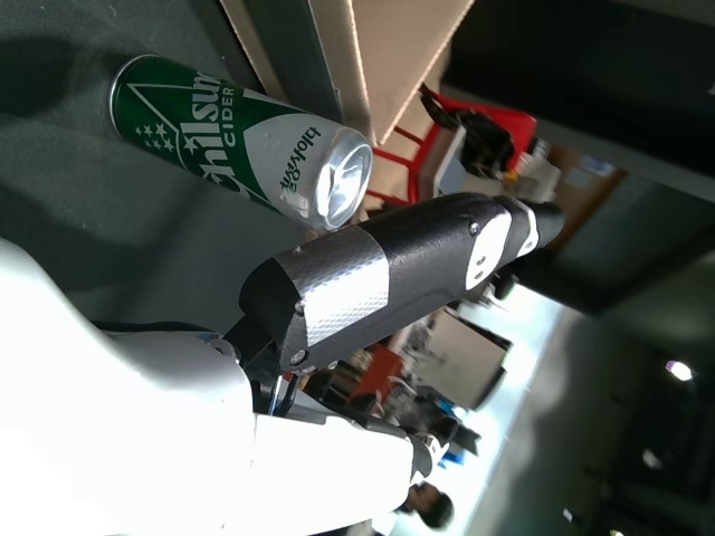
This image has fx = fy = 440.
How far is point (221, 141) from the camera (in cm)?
20.5
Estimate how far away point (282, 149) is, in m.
0.20
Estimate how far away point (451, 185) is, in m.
2.46
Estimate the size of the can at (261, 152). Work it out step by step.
True span ~ 13.9 cm
Endpoints: (109, 94), (364, 191)
Span in pixels = sqrt((364 - 109)**2 + (191 - 94)**2) = 273 px
